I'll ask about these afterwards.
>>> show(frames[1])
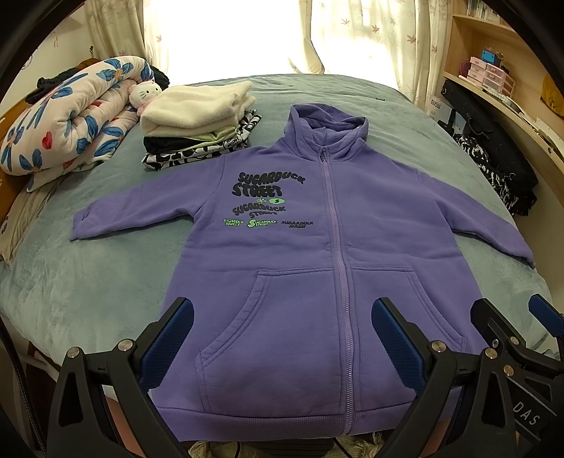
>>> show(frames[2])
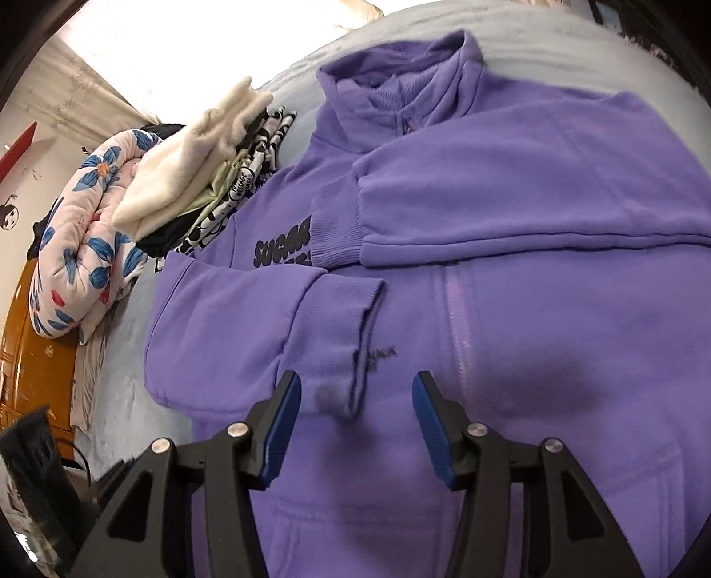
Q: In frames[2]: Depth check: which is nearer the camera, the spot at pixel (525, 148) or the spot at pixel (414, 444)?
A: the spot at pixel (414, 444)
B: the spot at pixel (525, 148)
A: A
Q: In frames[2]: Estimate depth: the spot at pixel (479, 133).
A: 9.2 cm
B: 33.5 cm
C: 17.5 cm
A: C
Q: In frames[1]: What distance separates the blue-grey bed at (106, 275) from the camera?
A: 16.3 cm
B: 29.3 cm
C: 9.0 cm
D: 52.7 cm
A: B
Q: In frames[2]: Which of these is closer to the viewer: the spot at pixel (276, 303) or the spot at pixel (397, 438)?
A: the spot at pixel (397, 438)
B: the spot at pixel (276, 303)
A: A
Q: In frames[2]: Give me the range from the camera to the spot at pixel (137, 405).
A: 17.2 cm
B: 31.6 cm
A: B
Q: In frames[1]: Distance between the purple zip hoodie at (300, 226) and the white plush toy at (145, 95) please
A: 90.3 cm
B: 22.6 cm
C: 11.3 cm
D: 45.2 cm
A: A
